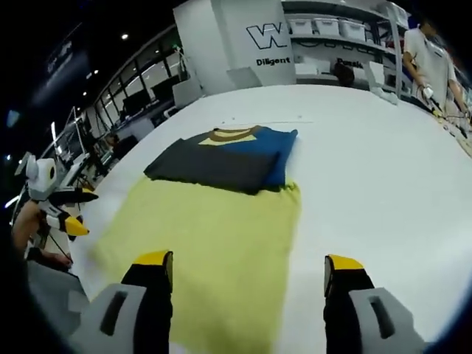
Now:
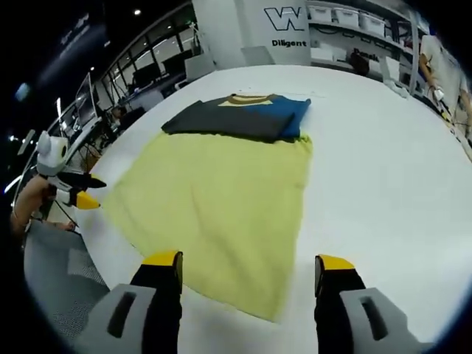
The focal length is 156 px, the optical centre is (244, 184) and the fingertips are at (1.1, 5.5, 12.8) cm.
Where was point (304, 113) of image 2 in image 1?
[290, 148]
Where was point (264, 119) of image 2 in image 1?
[246, 164]
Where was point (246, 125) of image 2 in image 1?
[227, 171]
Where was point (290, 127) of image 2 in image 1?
[274, 171]
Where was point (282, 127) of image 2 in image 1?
[266, 172]
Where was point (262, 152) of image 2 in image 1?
[245, 206]
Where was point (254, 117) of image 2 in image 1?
[235, 161]
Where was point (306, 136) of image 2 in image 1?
[292, 182]
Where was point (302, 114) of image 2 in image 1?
[288, 150]
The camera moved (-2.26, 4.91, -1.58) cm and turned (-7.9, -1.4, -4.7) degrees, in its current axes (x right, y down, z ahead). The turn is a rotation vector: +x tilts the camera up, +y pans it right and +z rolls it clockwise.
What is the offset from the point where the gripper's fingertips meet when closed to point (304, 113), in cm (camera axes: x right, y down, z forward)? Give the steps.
Same point in image 1: (290, 148)
Lens distortion: too large to triangulate
Estimated depth ≈ 27.1 cm
Right of the camera ≈ 11.9 cm
Down from the camera ≈ -14.2 cm
Offset = (right, down, depth) − fingertips = (11.9, -14.2, 27.1) − (1.1, 5.5, 12.8) = (10.8, -19.7, 14.3) cm
Between the fingers? no
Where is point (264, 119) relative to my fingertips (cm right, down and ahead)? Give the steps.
Same point in image 1: (246, 164)
Lens distortion: too large to triangulate
Estimated depth ≈ 27.8 cm
Right of the camera ≈ 3.8 cm
Down from the camera ≈ -12.4 cm
Offset = (right, down, depth) − fingertips = (3.8, -12.4, 27.8) − (1.1, 5.5, 12.8) = (2.7, -17.9, 15.0) cm
Between the fingers? no
